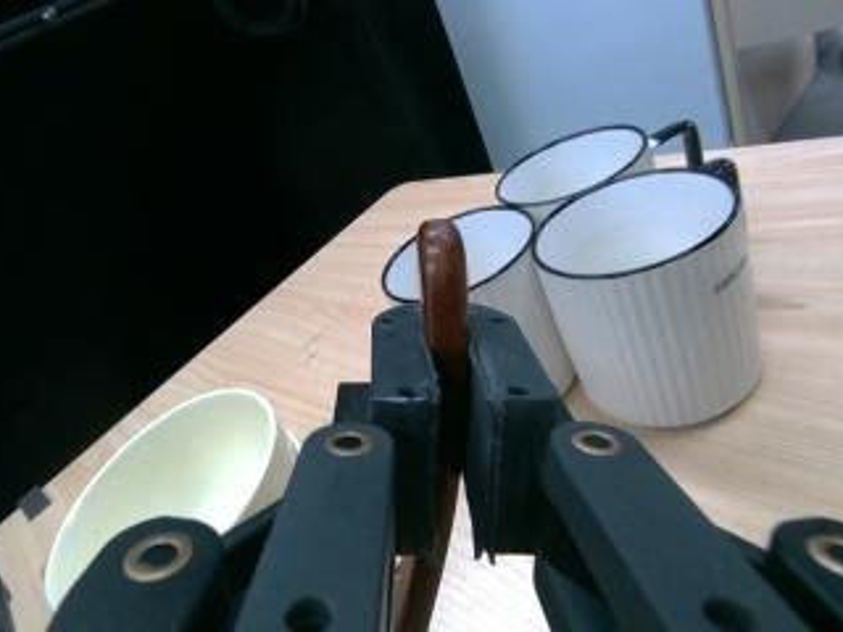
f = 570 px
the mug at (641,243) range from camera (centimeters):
28
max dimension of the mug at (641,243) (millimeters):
119
